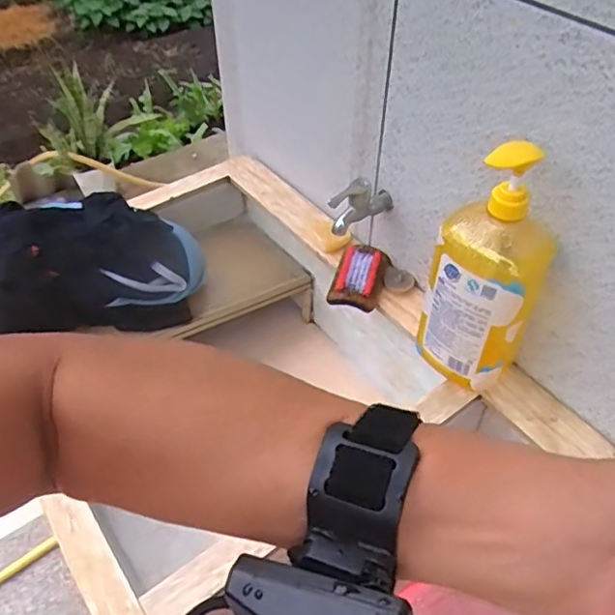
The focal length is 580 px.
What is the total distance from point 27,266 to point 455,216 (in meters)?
0.516

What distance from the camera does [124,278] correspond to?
0.769 meters

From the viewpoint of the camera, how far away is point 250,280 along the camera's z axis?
3.047 ft

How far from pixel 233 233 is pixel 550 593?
86.1 cm

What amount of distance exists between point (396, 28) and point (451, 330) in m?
0.335

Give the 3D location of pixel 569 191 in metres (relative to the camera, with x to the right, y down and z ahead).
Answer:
(0.246, -0.109, 0.547)

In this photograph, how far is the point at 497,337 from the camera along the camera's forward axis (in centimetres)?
60.5

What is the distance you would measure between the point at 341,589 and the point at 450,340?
0.464 metres

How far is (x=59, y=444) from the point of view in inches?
9.43

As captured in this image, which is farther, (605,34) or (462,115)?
(462,115)

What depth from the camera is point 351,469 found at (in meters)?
0.216

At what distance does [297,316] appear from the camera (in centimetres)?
102.1

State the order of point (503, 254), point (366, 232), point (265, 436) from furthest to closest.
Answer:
point (366, 232)
point (503, 254)
point (265, 436)

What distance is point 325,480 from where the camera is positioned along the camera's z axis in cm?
21.7

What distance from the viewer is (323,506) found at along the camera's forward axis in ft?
0.715

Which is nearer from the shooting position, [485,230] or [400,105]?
[485,230]

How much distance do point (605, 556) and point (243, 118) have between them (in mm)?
995

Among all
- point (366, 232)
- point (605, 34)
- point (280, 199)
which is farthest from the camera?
point (280, 199)

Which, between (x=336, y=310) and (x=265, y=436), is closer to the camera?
(x=265, y=436)

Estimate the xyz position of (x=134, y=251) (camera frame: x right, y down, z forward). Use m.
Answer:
(-0.230, -0.074, 0.776)

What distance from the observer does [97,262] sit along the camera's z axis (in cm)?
75.7

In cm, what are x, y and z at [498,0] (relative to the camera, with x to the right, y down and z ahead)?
(17.2, -27.6, 52.3)

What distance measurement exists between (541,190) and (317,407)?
431 mm
